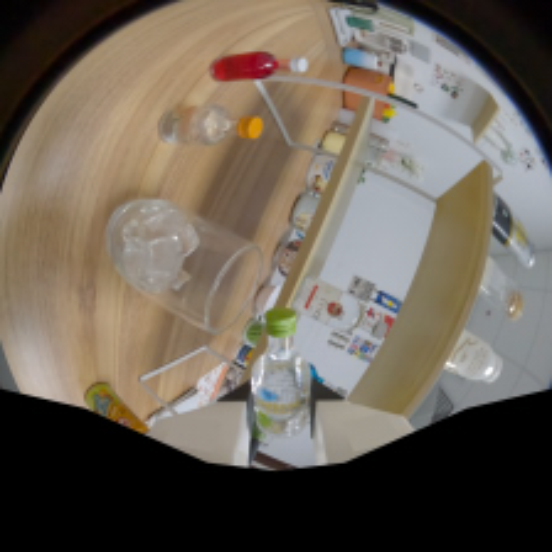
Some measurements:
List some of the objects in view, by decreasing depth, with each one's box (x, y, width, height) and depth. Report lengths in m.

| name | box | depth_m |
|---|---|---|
| glass jar | [291, 192, 29, 40] | 0.568 |
| glass jar | [306, 155, 29, 40] | 0.535 |
| wooden shelf | [347, 163, 146, 253] | 0.198 |
| wooden shelf | [242, 99, 133, 283] | 0.183 |
| clear bottle with orange cap | [158, 104, 106, 41] | 0.124 |
| clear plastic cup | [106, 200, 158, 135] | 0.107 |

